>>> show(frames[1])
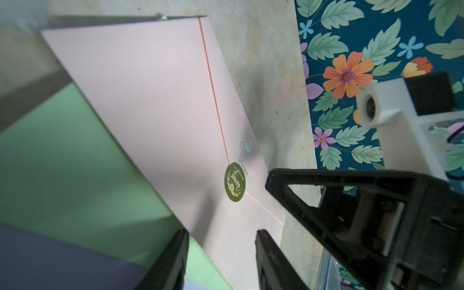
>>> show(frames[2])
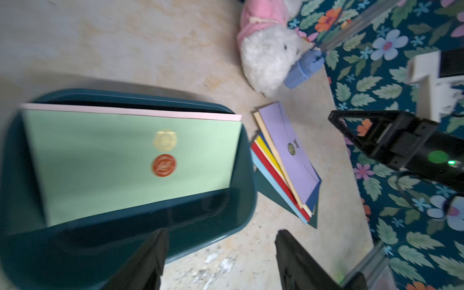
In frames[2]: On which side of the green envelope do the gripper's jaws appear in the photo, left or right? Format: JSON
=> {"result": "right"}
